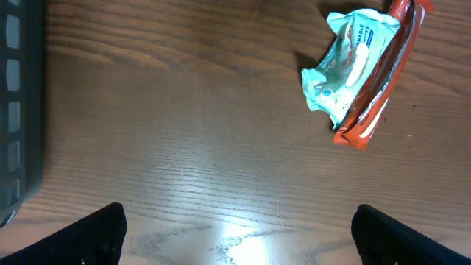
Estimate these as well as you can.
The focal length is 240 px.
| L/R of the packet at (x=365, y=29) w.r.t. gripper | Right. |
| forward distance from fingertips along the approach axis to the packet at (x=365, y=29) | 7 inches. |
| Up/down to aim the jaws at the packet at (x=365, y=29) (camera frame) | Up. |
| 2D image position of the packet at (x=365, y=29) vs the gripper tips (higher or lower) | Higher. |
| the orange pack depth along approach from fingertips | 6 inches. |
